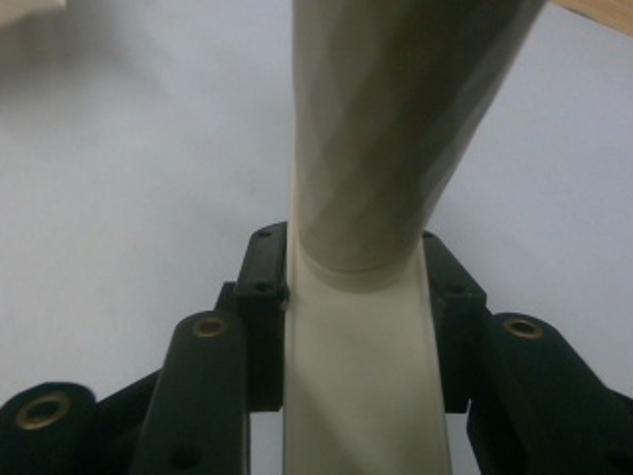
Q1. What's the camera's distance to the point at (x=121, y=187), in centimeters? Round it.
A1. Approx. 21 cm

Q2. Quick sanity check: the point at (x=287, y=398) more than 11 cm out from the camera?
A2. No

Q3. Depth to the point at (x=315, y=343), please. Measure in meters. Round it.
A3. Approx. 0.08 m

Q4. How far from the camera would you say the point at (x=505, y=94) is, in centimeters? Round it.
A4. Approx. 26 cm

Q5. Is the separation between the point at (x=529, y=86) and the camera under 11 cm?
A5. No

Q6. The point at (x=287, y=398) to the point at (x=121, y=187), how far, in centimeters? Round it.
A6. Approx. 18 cm

